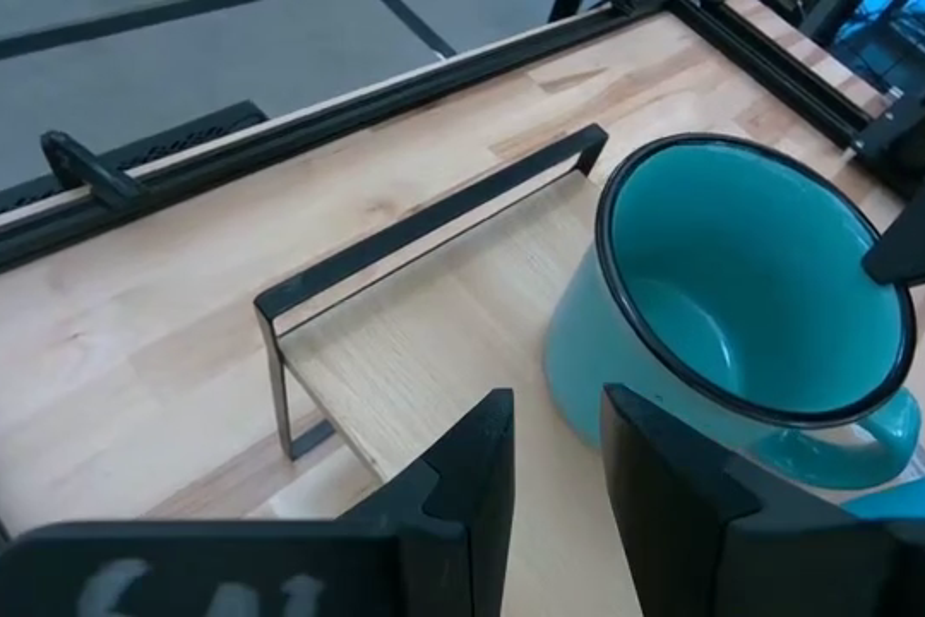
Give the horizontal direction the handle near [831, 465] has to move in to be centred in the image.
Left.

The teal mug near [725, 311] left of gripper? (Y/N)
N.

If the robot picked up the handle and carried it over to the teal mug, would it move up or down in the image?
Up.

